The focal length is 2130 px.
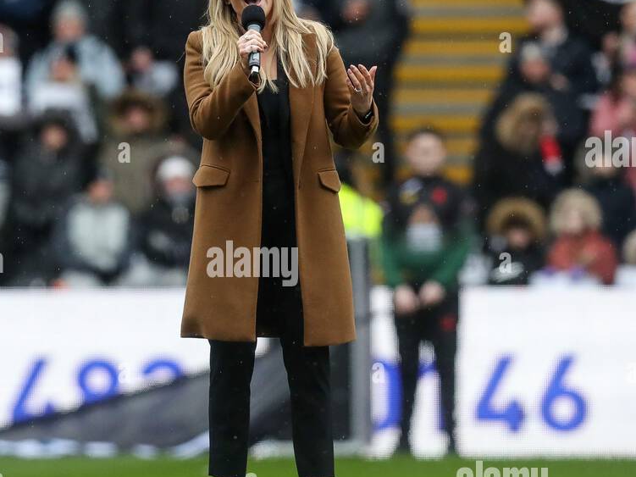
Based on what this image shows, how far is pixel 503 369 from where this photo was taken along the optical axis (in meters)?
15.5

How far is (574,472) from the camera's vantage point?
47.0 ft

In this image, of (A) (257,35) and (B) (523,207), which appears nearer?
(A) (257,35)

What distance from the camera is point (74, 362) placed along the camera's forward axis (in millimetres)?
15930

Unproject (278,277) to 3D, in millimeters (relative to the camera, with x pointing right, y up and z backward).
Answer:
(-142, -139, -7577)

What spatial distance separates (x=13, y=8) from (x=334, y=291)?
11.1 meters

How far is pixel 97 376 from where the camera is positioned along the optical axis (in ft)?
52.1

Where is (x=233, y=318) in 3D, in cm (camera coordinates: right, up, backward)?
(-30, -28, -747)

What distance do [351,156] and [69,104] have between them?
2.37 metres

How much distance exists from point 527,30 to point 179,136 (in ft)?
10.8

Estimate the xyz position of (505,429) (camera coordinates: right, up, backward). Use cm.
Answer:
(135, -138, -1536)

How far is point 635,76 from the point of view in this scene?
17.0m

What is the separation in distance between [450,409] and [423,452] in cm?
37

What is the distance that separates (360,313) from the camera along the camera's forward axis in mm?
15664

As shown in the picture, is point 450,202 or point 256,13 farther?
point 450,202

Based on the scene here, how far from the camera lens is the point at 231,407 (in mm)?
7596

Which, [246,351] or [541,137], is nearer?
[246,351]

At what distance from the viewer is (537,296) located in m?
15.8

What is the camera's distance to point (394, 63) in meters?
18.2

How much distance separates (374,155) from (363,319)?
6.17 feet

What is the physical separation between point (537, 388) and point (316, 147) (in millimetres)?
8161
